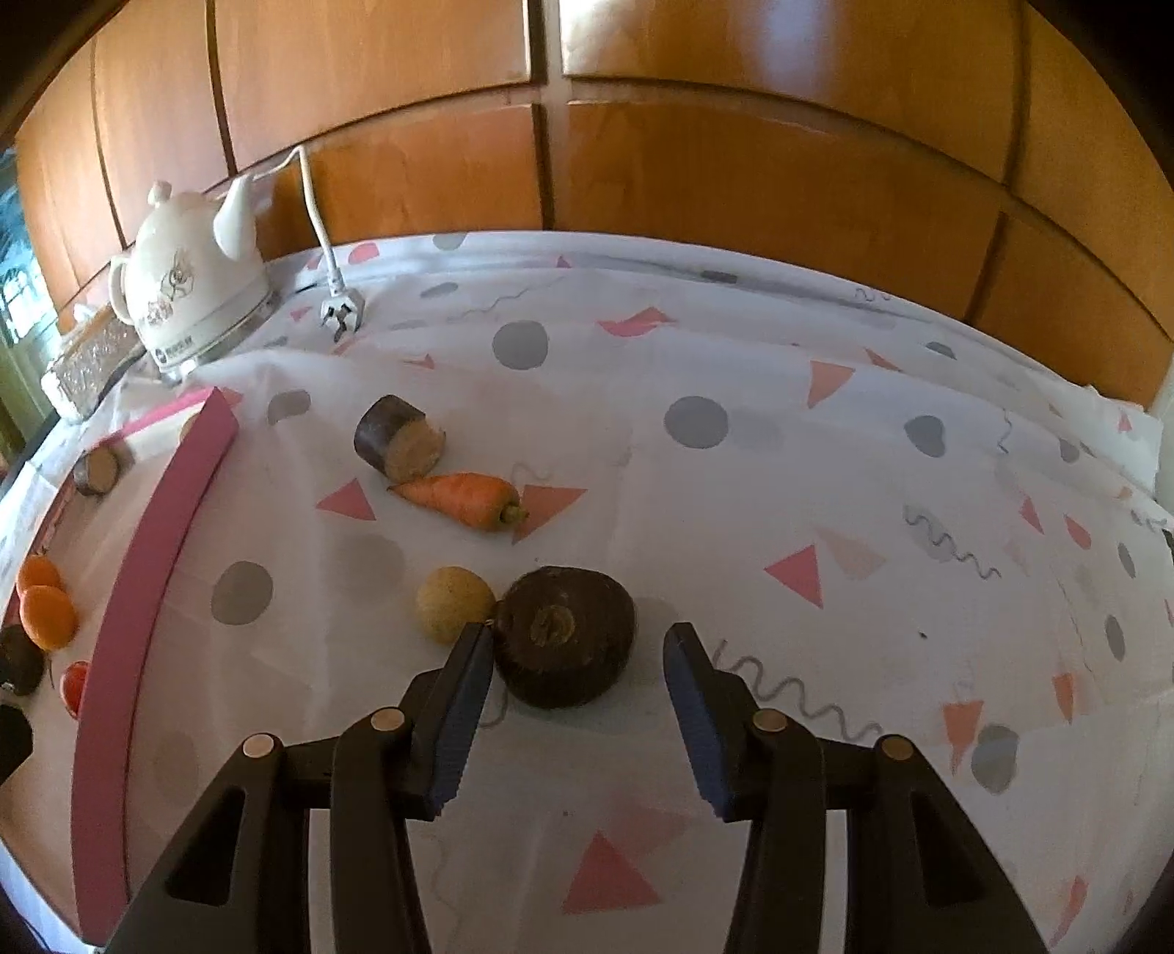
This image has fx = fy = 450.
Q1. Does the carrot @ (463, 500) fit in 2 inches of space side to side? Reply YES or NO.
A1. YES

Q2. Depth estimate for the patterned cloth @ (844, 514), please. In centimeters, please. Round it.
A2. 17 centimeters

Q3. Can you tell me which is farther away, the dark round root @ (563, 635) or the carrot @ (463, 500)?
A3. the carrot

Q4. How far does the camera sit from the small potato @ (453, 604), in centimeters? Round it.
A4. 13 centimeters

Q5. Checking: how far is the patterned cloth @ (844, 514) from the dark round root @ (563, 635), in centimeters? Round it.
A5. 13 centimeters

